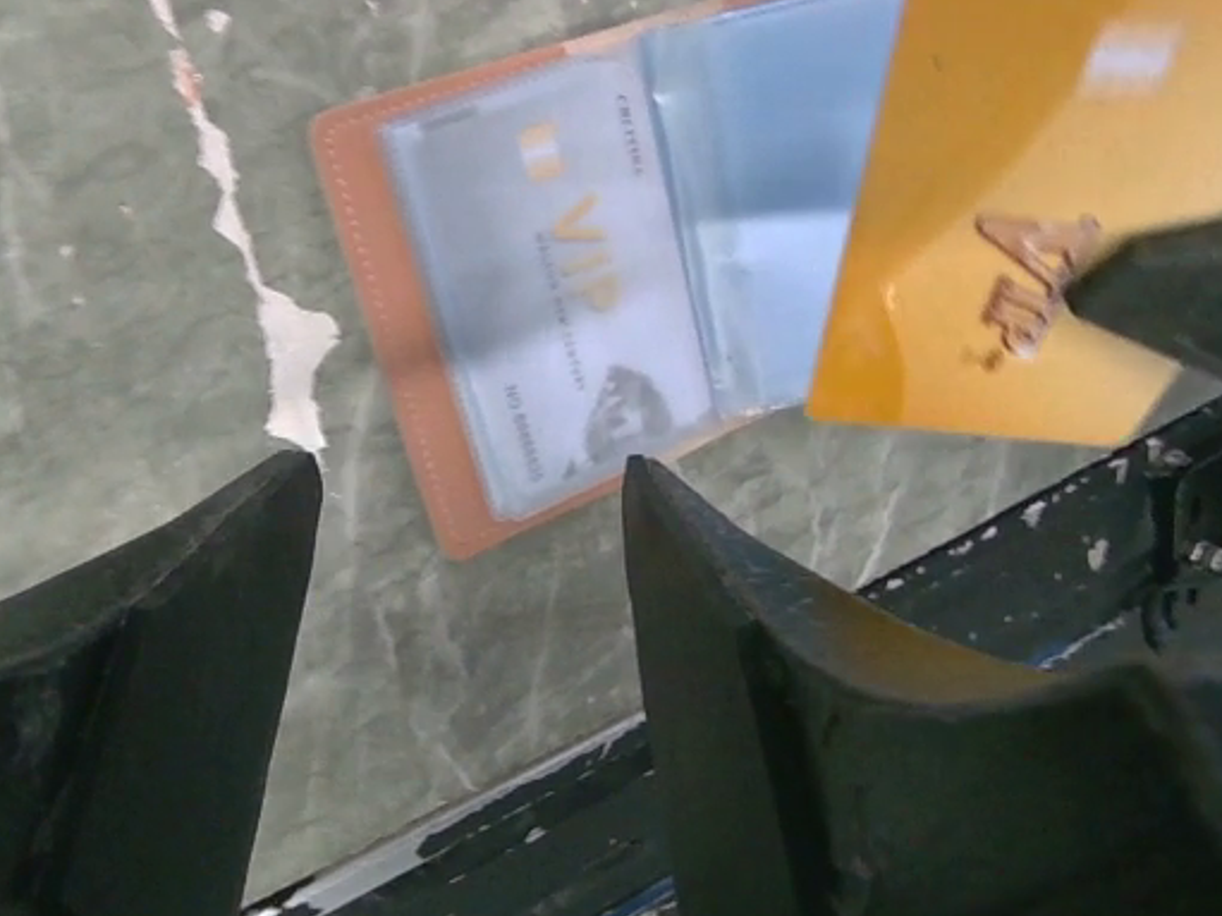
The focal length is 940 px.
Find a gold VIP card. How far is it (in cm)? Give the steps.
Pixel: (1067, 113)
Endpoints: (863, 181), (1215, 214)
Apparent size = √((1215 - 863)² + (214 - 181)²) = 354 px
True size ≈ 4.5 cm
Distance = focal length · true size / apparent size = 940 · 4.5 / 354 = 11.9 cm
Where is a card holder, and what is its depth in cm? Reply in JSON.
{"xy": [594, 226], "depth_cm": 20.9}
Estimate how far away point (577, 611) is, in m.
0.243
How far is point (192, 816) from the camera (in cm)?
9.2
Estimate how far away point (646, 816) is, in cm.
26.9
